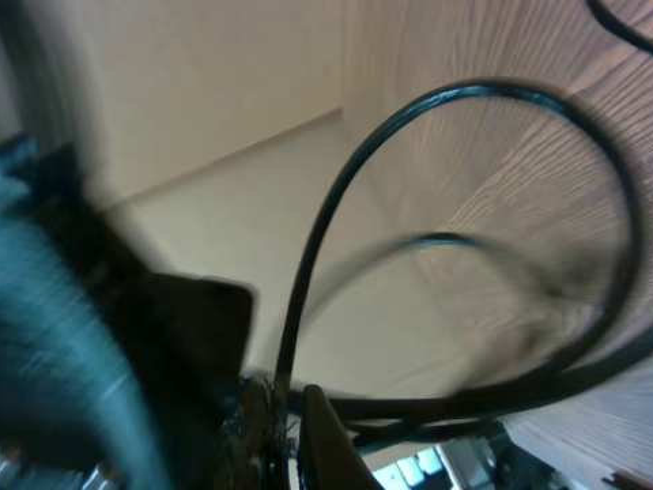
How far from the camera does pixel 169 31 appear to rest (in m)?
0.60

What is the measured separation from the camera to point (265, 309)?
1.01m

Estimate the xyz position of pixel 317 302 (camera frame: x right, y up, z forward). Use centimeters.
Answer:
(-2.2, -13.1, 100.6)

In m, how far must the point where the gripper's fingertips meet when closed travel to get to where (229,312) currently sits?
0.05

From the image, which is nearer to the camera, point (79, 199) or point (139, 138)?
point (79, 199)

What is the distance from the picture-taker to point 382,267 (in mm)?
1018

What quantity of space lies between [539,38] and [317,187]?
746 millimetres

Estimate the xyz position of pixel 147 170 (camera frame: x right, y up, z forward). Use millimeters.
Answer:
(-383, 158, 918)

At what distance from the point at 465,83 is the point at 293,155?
657mm

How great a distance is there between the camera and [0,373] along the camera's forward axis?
7.1cm

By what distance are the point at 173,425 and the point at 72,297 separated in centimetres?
3.4

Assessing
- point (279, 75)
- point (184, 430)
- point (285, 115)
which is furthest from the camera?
point (285, 115)

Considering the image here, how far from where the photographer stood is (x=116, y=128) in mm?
740

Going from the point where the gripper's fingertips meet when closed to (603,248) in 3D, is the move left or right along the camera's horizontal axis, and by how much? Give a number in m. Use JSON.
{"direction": "right", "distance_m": 0.233}

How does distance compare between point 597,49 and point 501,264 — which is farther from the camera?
point 501,264

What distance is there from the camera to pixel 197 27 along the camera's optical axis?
614 mm

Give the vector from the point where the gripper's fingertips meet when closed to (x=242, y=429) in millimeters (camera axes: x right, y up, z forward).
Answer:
(-7, 5, -25)

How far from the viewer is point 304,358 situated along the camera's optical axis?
3.229 feet

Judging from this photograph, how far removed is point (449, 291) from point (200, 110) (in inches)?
22.95

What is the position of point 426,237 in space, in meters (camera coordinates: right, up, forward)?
(0.188, 0.014, 0.853)

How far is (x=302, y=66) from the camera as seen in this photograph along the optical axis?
813 mm

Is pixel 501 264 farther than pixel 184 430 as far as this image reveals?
Yes

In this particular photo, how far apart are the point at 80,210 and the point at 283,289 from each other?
96.4 centimetres

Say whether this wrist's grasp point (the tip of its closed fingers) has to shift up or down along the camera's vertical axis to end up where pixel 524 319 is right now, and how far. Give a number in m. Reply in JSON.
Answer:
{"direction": "down", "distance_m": 0.062}

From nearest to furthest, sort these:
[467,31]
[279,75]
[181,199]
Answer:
1. [467,31]
2. [279,75]
3. [181,199]

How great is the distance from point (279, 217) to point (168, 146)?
1.008 feet

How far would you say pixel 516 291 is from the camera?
57.7cm
